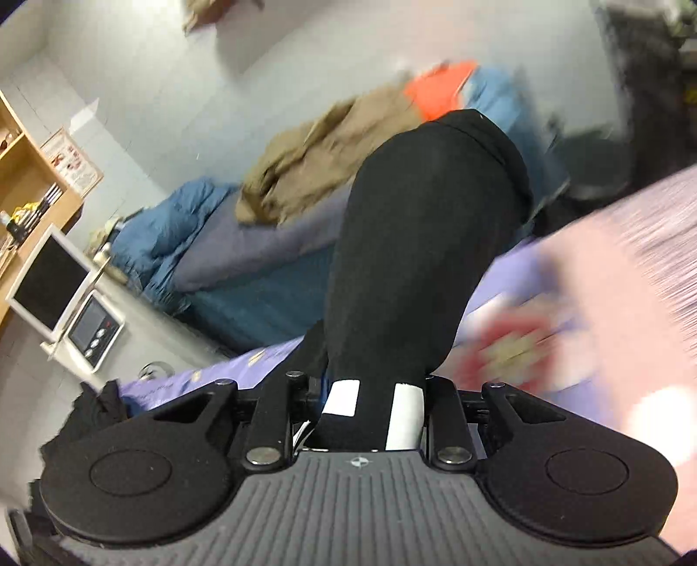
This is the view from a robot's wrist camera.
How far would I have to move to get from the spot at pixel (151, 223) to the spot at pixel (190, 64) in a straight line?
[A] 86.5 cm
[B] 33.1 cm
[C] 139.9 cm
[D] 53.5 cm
[A]
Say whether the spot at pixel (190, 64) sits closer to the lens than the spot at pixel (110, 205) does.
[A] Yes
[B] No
[A]
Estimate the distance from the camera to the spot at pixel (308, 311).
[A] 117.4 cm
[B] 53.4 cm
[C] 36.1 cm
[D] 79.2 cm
[A]
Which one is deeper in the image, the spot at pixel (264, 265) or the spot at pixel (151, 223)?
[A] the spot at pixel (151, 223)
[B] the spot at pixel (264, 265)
[A]
